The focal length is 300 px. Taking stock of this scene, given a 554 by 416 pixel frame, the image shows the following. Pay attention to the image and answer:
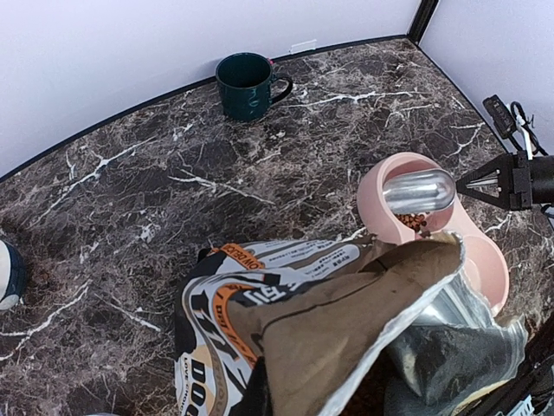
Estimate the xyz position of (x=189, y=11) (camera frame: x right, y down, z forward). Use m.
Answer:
(-0.134, -0.329, 0.409)

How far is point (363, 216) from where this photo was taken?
16.11 inches

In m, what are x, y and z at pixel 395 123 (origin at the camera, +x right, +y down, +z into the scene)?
(0.232, -0.158, 0.501)

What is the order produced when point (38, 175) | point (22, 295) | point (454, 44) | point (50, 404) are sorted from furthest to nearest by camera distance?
point (454, 44), point (38, 175), point (22, 295), point (50, 404)

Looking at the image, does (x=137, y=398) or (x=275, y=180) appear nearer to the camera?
(x=137, y=398)

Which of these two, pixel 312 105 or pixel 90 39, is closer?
pixel 90 39

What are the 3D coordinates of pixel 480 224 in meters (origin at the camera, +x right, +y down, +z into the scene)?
(0.368, 0.027, 0.428)

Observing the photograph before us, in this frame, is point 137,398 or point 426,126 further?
point 426,126

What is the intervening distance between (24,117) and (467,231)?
2.505ft

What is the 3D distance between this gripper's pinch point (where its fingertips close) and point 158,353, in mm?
324

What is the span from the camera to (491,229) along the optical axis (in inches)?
16.74

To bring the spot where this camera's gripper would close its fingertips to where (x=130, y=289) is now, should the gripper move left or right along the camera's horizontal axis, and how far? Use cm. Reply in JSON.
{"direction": "left", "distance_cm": 19.8}

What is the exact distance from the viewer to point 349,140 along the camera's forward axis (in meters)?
0.481

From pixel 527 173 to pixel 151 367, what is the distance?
515 millimetres

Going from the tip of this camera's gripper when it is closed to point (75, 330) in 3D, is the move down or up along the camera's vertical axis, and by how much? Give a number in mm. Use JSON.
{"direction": "down", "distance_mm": 124}

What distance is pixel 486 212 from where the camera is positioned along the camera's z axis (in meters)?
0.437

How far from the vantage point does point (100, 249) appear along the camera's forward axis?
1.304 feet

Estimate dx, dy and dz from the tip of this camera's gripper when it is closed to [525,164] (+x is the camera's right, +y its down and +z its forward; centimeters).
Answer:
(27.9, -10.3, 14.9)

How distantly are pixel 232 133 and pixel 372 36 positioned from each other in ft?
1.546

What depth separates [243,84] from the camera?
1.592ft

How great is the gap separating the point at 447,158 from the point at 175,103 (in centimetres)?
51.3

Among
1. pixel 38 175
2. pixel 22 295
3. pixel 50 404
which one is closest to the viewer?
pixel 50 404

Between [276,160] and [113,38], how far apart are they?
0.342m

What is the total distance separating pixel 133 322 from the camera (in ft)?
1.180

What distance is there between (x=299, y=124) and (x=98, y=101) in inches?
14.90

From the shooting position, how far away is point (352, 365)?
60 millimetres

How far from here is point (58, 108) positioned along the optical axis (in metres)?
0.431
